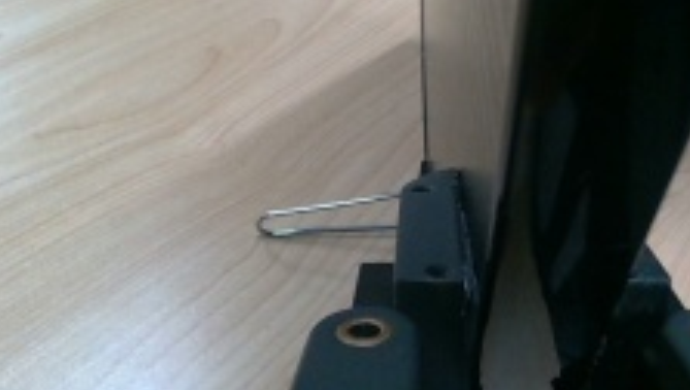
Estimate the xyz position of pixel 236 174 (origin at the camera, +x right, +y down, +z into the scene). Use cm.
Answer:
(-4.6, -0.9, 30.5)

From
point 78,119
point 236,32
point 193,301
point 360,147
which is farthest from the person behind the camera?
point 236,32

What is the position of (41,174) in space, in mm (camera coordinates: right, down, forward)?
(-119, -8, 284)

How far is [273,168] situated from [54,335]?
0.113 metres

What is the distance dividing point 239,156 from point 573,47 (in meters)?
0.269

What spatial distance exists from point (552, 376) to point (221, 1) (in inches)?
13.21

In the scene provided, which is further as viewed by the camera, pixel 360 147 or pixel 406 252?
pixel 360 147

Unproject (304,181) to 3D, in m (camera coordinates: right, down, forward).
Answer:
(-0.017, -0.006, 0.311)

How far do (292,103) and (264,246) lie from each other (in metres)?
0.086

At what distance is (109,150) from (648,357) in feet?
0.865

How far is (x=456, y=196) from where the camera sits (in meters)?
0.107

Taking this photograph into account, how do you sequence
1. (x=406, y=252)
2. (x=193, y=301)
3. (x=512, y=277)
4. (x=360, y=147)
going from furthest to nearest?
(x=360, y=147)
(x=193, y=301)
(x=406, y=252)
(x=512, y=277)

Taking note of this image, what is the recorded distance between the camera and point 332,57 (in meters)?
0.368

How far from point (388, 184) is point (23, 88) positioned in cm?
16.3

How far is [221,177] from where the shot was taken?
0.991 feet

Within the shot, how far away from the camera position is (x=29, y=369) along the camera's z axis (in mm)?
236

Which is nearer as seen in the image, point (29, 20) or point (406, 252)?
point (406, 252)

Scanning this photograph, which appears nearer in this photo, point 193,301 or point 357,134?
point 193,301

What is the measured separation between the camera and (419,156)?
0.336 m

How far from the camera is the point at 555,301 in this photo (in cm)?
6.7

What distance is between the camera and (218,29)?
36.1 centimetres

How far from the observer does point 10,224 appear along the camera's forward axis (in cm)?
26.8

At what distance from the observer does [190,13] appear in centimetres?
36.3
